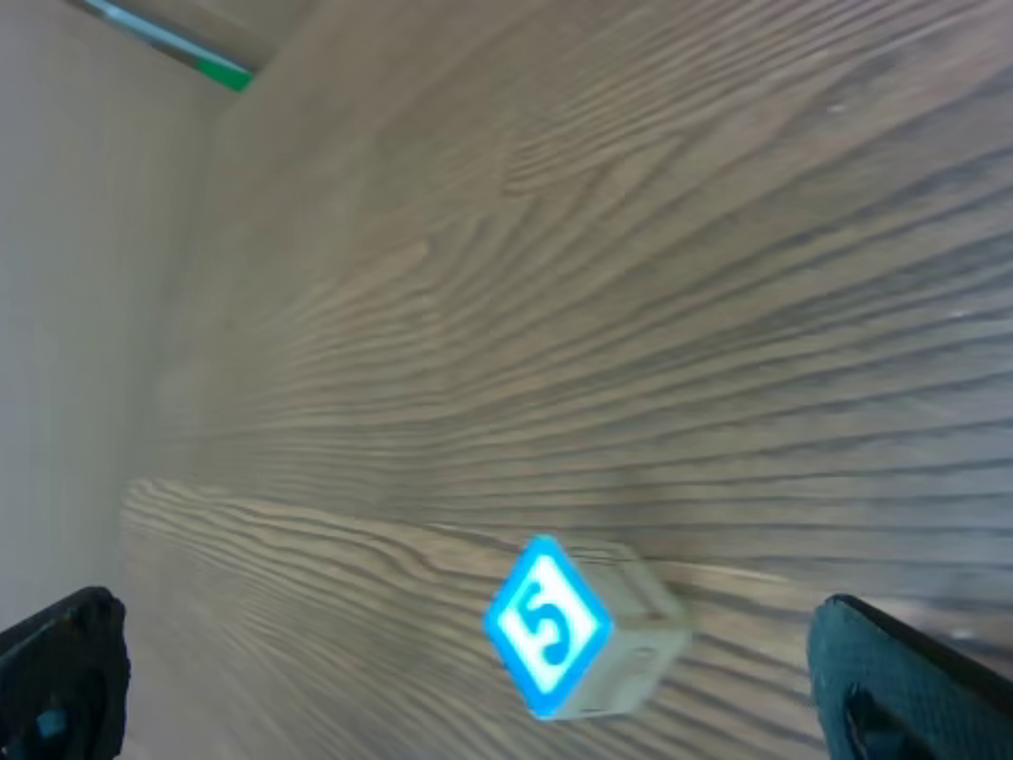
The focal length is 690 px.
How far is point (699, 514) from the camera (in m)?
0.16
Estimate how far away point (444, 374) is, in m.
0.26
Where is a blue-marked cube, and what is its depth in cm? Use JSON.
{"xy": [585, 619], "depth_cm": 14.5}
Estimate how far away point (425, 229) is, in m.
0.30
